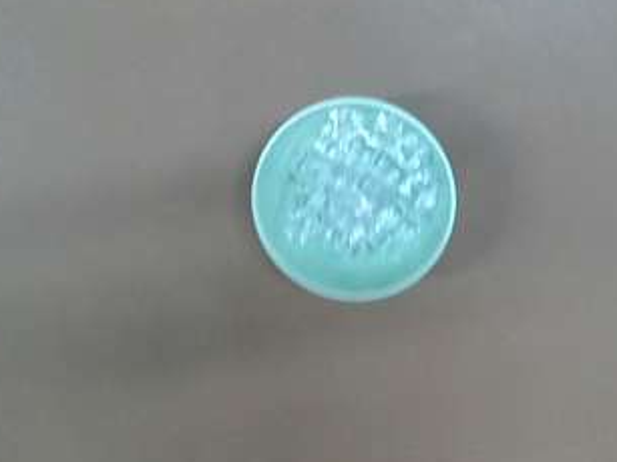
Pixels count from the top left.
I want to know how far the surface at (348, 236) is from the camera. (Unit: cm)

It's roughly 54.1 cm from the lens.

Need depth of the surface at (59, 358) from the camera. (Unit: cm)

Maybe 62.7 cm.

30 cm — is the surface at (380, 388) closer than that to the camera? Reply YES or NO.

NO

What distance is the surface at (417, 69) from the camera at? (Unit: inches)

It's roughly 21.1 in from the lens.

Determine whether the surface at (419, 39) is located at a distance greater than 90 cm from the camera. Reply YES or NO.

NO

